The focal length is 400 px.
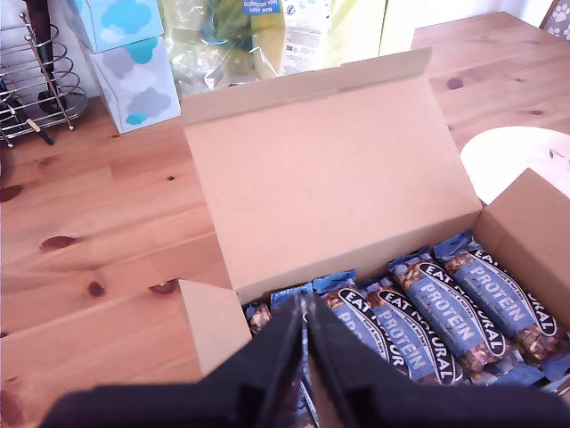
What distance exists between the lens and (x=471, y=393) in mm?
55

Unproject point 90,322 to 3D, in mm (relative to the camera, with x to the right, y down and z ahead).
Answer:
(-196, 101, 396)

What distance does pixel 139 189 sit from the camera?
52.7cm

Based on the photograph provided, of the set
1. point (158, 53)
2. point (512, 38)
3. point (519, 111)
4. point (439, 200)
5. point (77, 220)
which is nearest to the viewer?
point (439, 200)

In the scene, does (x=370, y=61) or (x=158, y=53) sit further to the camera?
(x=158, y=53)

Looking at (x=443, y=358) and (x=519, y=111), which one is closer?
(x=443, y=358)

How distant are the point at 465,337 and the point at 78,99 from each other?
645mm

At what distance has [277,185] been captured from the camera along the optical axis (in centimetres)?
33.0

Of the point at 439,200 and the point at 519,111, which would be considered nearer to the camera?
the point at 439,200

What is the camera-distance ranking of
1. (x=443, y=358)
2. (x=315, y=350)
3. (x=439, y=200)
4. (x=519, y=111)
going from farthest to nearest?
(x=519, y=111)
(x=439, y=200)
(x=443, y=358)
(x=315, y=350)

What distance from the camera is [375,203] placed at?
34.2cm

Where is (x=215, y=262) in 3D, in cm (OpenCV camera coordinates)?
(-8.2, 4.8, 44.1)

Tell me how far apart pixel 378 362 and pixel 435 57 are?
78.6 centimetres

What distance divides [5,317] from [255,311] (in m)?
0.268

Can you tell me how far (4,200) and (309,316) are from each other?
55.2cm

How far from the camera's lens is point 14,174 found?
1.810 ft

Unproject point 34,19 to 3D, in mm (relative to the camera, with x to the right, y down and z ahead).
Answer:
(-337, -262, 528)

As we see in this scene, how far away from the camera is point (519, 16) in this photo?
3.044 feet

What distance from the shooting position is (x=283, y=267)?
0.314 m

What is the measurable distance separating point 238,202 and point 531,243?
239mm

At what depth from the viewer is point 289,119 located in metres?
0.348

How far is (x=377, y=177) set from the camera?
34.9 centimetres

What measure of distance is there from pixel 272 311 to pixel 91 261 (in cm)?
24.4
